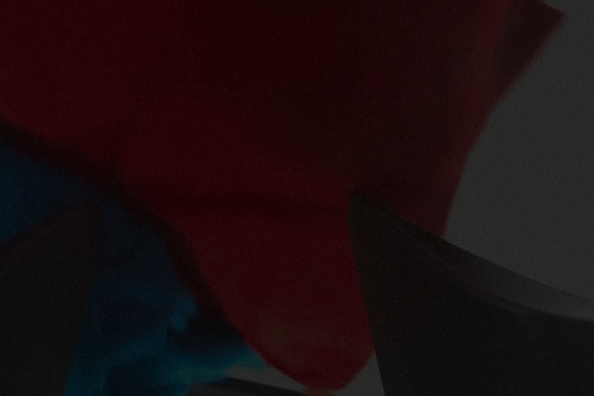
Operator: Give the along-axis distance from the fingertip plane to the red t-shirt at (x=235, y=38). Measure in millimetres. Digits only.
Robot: 23
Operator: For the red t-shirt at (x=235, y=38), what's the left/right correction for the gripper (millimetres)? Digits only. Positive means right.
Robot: 3
